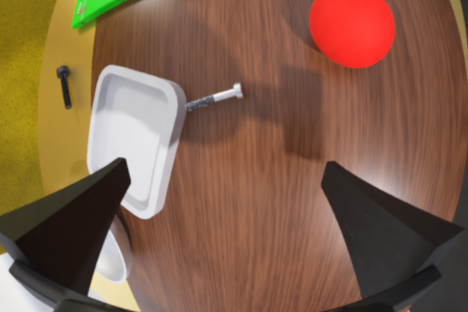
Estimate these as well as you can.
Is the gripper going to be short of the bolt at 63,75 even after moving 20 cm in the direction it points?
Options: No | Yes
No
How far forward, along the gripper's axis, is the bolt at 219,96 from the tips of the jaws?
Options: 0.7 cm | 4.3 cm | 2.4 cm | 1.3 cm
4.3 cm
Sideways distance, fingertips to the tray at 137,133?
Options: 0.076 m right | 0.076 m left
0.076 m left
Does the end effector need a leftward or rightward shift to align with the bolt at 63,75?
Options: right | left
left
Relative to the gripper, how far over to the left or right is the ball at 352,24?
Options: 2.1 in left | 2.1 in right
2.1 in right
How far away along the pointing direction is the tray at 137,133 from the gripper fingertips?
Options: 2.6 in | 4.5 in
2.6 in
